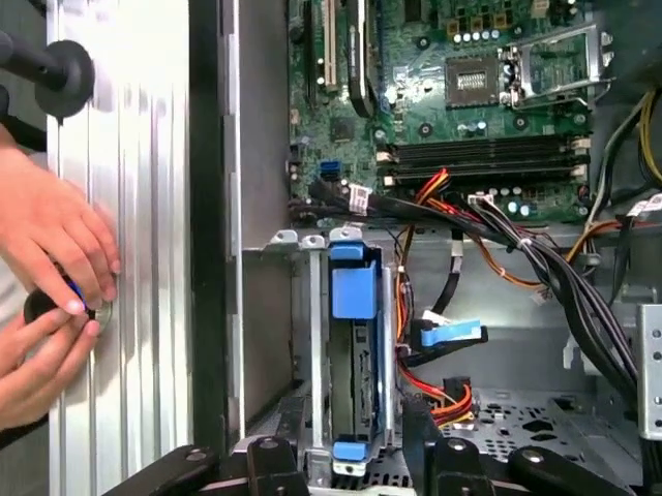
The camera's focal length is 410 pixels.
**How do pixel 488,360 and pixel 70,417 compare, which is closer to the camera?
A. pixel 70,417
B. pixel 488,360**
B

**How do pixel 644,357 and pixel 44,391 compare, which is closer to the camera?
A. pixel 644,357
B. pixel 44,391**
A

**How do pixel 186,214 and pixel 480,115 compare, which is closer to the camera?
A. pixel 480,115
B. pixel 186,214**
A

